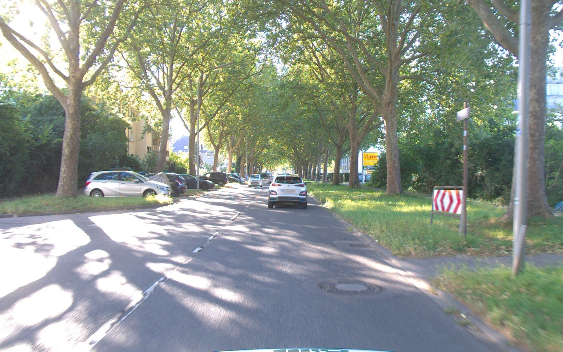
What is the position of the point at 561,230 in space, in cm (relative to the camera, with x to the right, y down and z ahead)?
(615, 121, 1057)

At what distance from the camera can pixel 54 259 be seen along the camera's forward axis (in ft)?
27.7

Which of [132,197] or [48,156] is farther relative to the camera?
[48,156]

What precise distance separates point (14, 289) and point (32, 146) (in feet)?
82.1

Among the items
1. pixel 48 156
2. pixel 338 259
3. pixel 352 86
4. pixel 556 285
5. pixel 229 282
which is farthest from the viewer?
pixel 352 86

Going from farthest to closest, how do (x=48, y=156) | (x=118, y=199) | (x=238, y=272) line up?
1. (x=48, y=156)
2. (x=118, y=199)
3. (x=238, y=272)

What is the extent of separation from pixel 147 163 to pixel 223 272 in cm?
4826

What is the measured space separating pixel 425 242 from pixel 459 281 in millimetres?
3576

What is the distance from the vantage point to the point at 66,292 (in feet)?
20.2

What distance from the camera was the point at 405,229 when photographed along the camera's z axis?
39.7ft

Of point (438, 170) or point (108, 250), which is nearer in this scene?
point (108, 250)

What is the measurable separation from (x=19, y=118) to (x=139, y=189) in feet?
23.8

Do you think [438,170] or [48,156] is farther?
[438,170]

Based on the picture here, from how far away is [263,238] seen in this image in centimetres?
1174

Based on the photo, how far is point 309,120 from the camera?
214ft

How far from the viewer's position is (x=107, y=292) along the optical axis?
619 cm

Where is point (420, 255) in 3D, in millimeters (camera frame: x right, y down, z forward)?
(2618, 1530, 9230)

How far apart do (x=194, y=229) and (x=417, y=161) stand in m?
34.0

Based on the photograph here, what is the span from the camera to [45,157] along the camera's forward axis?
28.1 meters

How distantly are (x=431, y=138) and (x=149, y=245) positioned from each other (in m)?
34.4

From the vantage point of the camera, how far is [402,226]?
12.4 metres

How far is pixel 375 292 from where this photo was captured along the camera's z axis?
655 centimetres

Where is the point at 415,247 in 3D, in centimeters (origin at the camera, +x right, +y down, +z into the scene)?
(261, 144, 958)
